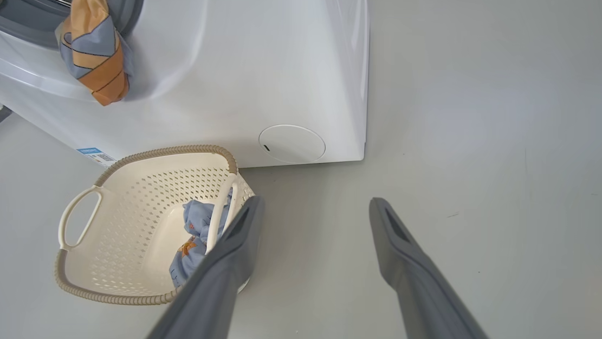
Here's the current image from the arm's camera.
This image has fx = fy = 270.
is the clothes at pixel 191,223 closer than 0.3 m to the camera No.
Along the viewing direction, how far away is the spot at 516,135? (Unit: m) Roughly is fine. 0.39
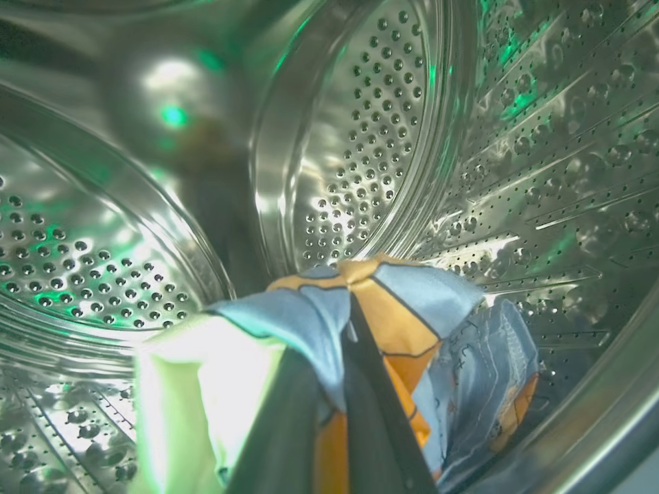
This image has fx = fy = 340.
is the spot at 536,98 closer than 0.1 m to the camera No.
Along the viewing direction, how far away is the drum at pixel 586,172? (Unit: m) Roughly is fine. 0.22
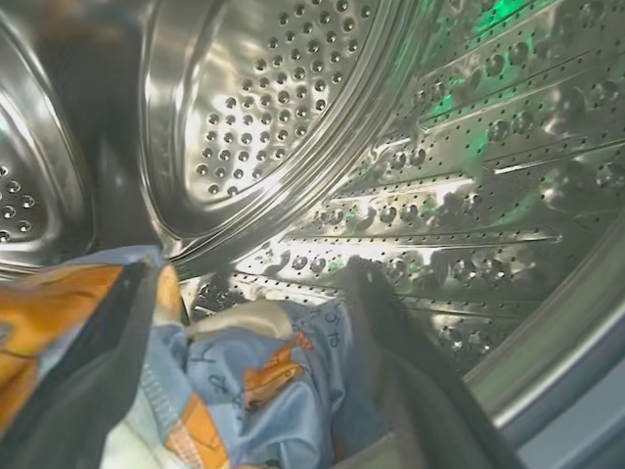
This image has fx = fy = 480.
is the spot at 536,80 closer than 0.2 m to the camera No.
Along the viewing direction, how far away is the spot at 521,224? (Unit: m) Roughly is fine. 0.28
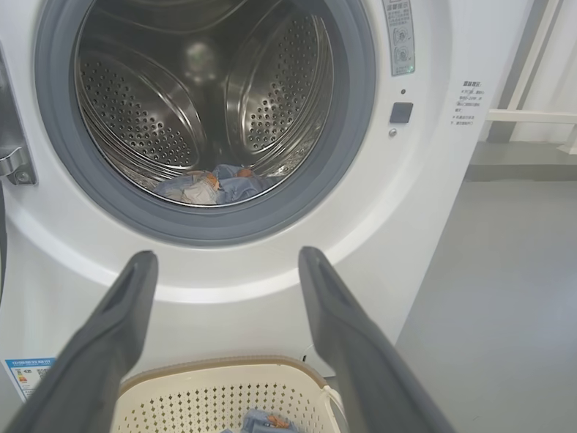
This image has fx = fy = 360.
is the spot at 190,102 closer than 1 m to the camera Yes.
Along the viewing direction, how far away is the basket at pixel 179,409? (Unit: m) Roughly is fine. 0.49
